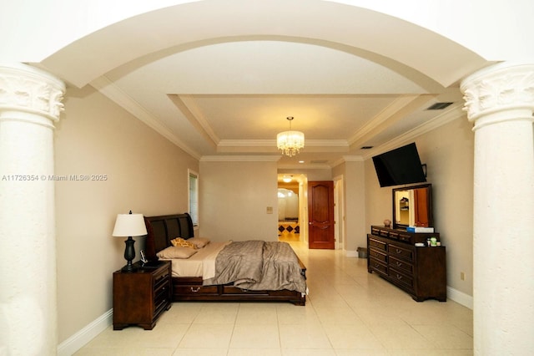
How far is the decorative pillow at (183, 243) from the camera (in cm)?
459.8
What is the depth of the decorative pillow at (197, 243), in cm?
507.0
